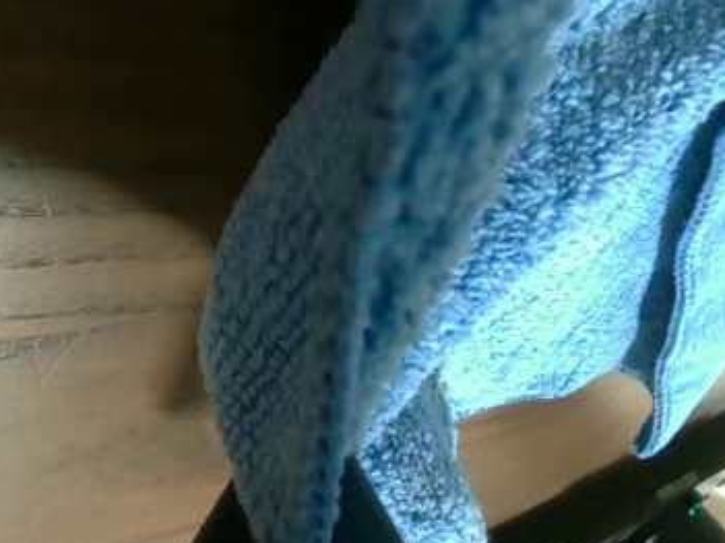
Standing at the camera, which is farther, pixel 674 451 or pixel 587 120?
pixel 674 451

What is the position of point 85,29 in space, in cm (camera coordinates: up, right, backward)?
(2.7, -3.1, -7.0)

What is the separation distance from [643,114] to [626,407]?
231 mm

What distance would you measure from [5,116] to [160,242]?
0.104 ft

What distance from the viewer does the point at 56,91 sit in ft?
0.24

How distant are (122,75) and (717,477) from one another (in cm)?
47.2

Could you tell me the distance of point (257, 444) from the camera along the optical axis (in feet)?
0.26

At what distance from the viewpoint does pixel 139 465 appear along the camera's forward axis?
13.8 cm

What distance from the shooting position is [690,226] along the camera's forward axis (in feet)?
0.60

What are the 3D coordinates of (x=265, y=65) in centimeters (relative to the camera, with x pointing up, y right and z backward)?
(2.8, -1.3, -8.7)

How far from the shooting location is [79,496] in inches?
5.24

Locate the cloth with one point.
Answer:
(457, 234)

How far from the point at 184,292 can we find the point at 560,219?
77 mm

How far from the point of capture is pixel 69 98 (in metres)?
0.07

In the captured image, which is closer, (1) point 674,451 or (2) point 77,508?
(2) point 77,508

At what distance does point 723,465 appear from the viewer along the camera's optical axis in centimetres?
45.2

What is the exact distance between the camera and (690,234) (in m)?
0.18

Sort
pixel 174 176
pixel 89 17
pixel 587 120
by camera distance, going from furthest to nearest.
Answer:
pixel 587 120 > pixel 174 176 > pixel 89 17
